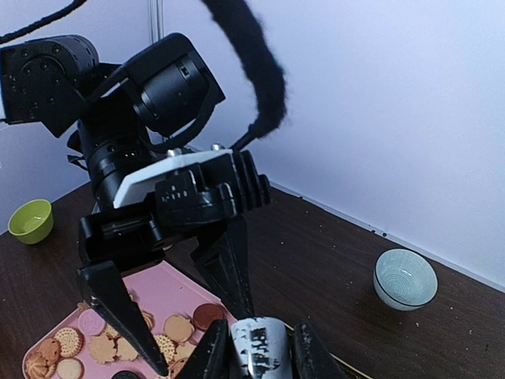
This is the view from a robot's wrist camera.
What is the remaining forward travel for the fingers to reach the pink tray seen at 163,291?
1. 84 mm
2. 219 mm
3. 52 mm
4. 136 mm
2. 219 mm
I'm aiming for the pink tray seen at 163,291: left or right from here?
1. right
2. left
2. left
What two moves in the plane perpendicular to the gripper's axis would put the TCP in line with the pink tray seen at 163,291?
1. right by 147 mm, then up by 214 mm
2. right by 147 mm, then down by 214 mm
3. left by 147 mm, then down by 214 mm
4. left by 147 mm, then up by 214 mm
3. left by 147 mm, then down by 214 mm
